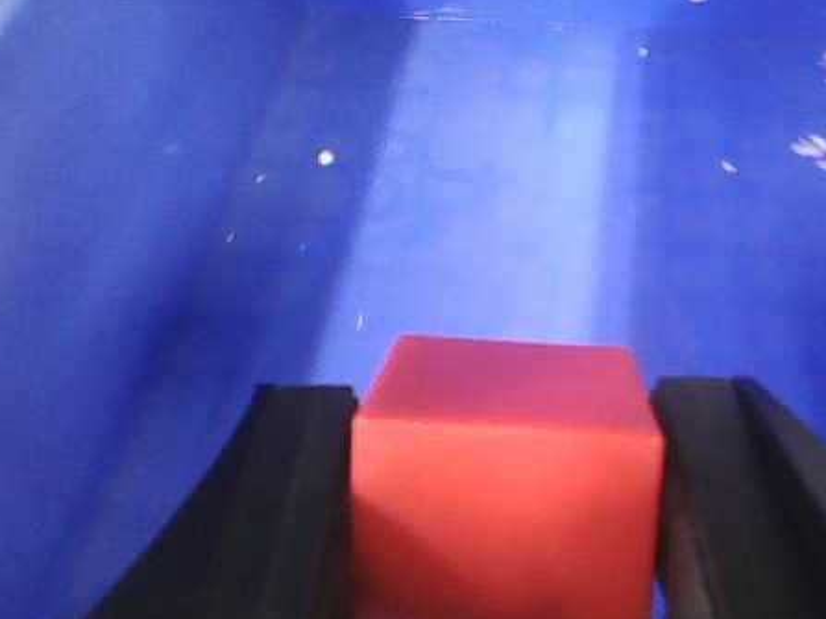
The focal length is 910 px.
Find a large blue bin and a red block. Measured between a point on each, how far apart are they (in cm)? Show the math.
Large blue bin: at (684, 74), depth ≈ 50.3 cm
Red block: at (509, 459), depth ≈ 9.6 cm
Gap across the image ≈ 13.7 cm
Depth gap = 50.3 - 9.6 = 40.7 cm
Total distance = √(gap across the image² + depth gap²) = √(13.7² + 40.7²) = 42.9 cm
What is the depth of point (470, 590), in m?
0.099
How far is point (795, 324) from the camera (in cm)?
40.3
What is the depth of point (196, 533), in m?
0.083
